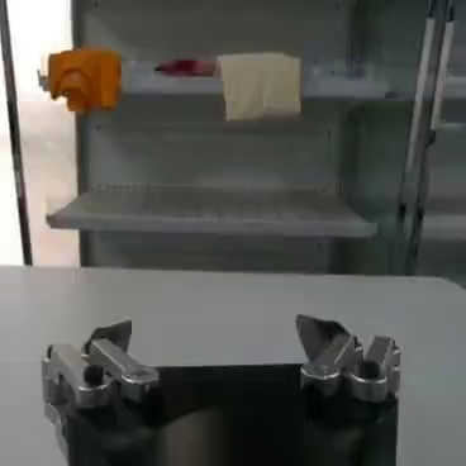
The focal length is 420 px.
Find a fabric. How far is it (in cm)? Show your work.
Location: (260, 75)
Opposite edges: (222, 87), (300, 85)
Size in the image = √((300 − 222)² + (87 − 85)²) = 78 px
True size ≈ 19.3 cm
Depth = focal length × true size / size in the image = 420 × 19.3 / 78 = 103.9 cm
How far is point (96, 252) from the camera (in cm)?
156.2
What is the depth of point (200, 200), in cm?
134.7
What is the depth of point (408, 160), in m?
0.982
